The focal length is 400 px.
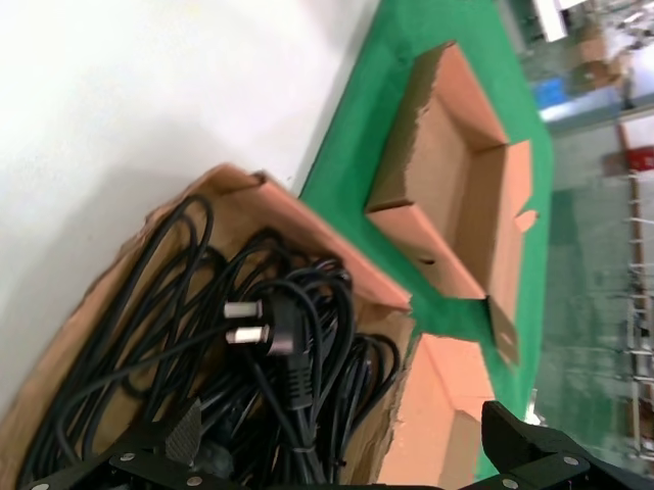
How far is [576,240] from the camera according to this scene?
3.62 m

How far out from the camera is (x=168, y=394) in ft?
0.75

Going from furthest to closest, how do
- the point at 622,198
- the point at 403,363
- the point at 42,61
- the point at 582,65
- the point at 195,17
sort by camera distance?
the point at 622,198 > the point at 582,65 > the point at 403,363 > the point at 195,17 > the point at 42,61

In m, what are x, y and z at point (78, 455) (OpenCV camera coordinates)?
(-0.116, 0.097, 0.183)

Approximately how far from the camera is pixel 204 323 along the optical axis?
0.24 m

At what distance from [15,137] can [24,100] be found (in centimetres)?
2.1

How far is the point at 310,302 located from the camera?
0.26 metres

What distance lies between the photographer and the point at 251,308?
23.1 cm

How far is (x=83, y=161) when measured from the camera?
0.718ft

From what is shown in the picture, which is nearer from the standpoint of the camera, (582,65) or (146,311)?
(146,311)

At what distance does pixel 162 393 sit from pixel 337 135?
0.845ft

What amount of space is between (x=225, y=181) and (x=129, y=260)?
73 mm

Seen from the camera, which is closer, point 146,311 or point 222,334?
point 146,311

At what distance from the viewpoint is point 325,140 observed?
0.37 m

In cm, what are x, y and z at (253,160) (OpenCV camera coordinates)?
(-5.8, -6.6, 30.8)

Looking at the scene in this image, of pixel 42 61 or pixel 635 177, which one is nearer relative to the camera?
pixel 42 61

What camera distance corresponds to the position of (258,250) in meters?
0.27

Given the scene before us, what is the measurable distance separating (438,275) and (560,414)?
3.00 m

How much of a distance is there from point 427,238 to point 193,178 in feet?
0.72

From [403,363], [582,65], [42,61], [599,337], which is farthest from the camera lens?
[582,65]

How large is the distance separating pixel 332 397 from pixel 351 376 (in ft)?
0.07

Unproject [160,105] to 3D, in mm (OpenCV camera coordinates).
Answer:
(-109, -91, 257)

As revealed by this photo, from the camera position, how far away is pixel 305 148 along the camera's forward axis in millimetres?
350
